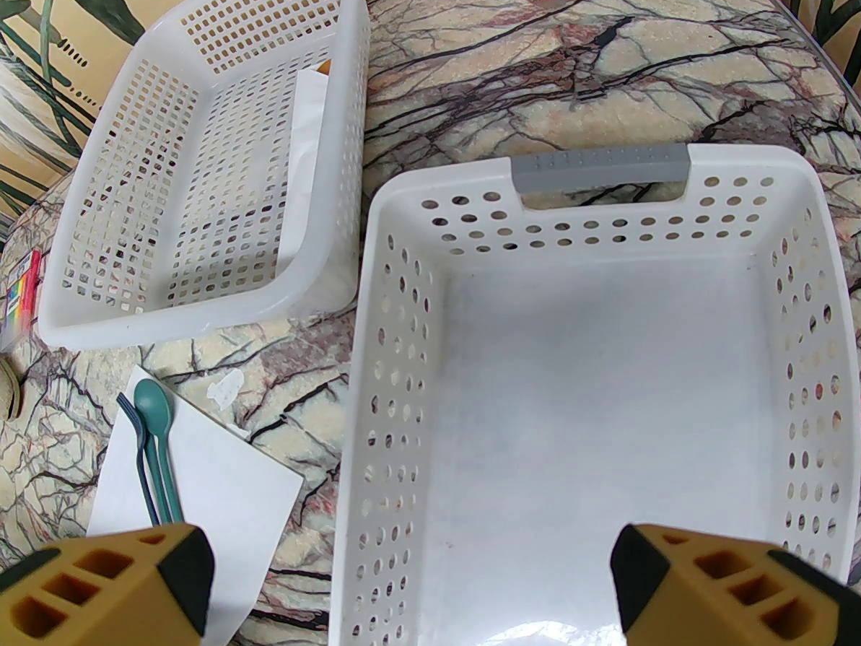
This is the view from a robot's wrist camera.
The Euclidean distance from the gripper fingertips to the handled basket at <602, 162> is 0.157 metres.
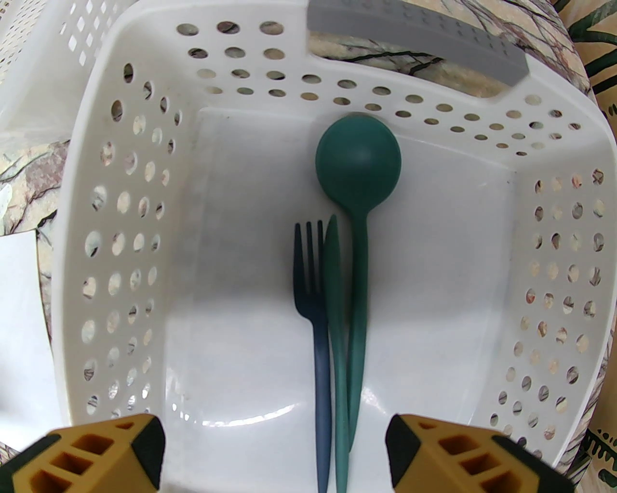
The Euclidean distance from the gripper fingertips to the utensils at <335, 289> is 0.071 metres.
